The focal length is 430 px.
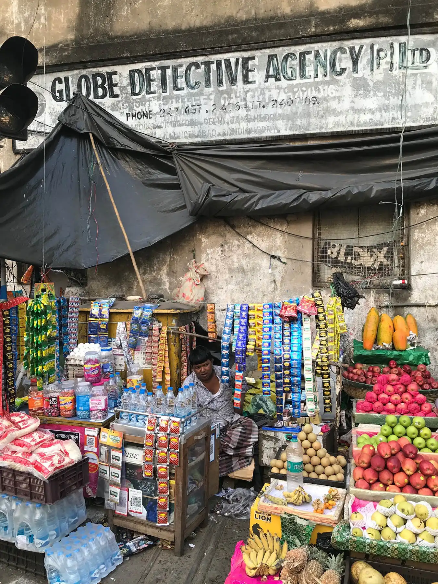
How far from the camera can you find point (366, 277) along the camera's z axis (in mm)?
5488

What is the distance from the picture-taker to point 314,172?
5.18m

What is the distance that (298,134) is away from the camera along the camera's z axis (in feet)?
18.3

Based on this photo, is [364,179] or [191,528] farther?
[364,179]

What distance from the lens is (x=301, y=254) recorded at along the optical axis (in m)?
5.70

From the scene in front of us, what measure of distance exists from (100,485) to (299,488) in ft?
6.11

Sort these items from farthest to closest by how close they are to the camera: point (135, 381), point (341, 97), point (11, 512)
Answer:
1. point (341, 97)
2. point (135, 381)
3. point (11, 512)

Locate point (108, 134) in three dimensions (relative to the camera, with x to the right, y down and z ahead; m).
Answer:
(-1.46, -2.08, 5.62)

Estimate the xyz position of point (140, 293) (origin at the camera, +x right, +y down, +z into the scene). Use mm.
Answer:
(-1175, 22, 6359)

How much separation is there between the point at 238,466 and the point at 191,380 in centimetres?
103

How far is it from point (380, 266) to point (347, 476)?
9.40ft

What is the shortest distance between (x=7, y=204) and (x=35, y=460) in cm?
362

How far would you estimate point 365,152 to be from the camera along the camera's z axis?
4.96 metres

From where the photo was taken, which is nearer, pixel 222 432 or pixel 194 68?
pixel 222 432

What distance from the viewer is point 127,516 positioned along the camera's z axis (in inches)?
145

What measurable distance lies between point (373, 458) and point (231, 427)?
1747 millimetres

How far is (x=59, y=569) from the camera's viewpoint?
311cm

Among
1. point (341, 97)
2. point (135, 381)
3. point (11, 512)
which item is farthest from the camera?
point (341, 97)

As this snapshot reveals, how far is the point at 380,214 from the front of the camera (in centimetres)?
542

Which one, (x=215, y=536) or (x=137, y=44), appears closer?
(x=215, y=536)

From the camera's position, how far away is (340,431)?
16.5ft

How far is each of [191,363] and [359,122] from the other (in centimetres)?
366

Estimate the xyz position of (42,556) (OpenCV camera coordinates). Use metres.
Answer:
(-1.38, 2.08, 3.35)
